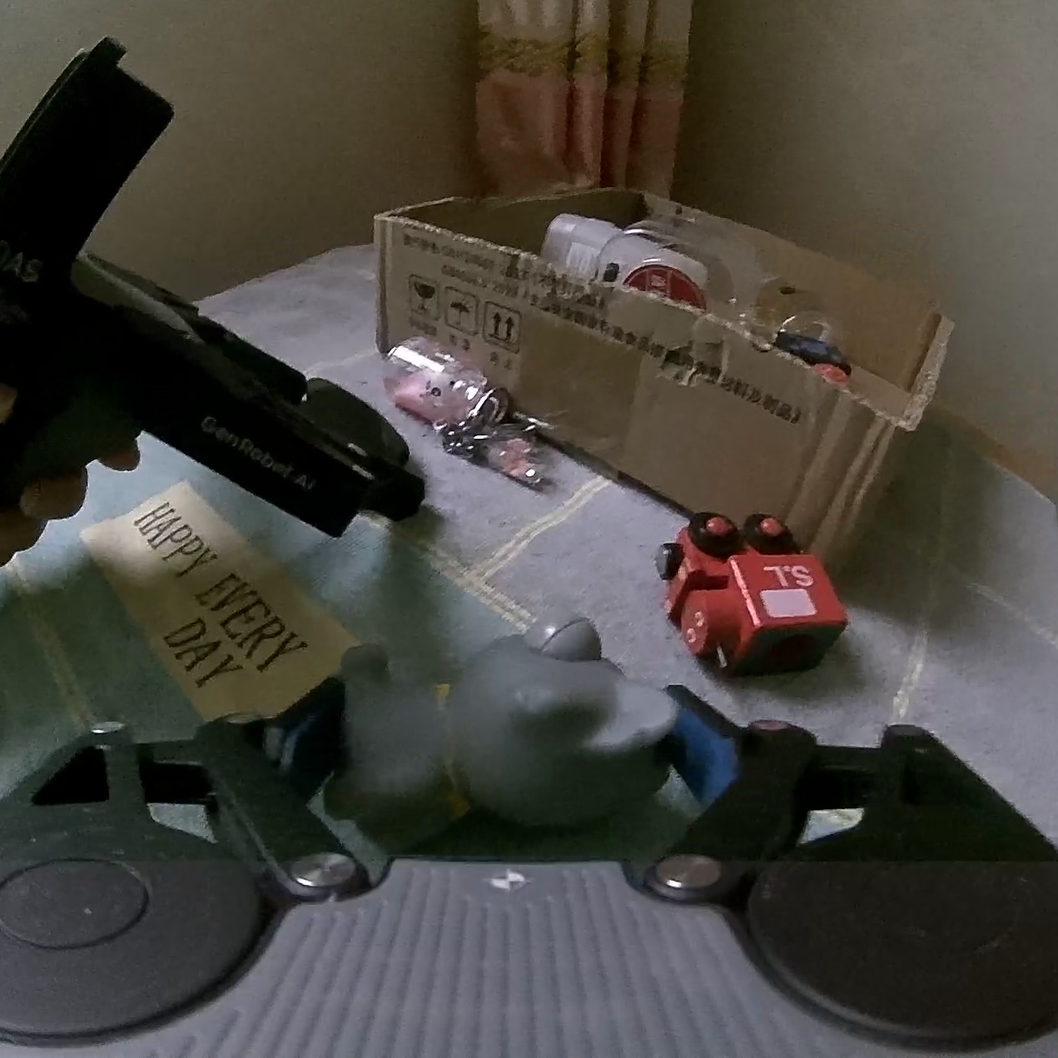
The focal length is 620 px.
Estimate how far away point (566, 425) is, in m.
0.254
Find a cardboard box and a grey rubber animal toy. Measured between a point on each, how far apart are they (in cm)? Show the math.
Cardboard box: at (664, 390), depth ≈ 21.4 cm
Grey rubber animal toy: at (539, 732), depth ≈ 11.1 cm
Difference across the image ≈ 10.4 cm
Depth difference = 21.4 - 11.1 = 10.3 cm
Distance = √(difference across the image² + depth difference²) = √(10.4² + 10.3²) = 14.6 cm
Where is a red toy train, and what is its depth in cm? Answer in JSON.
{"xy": [752, 605], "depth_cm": 17.3}
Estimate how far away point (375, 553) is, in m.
0.212
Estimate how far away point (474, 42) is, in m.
0.569
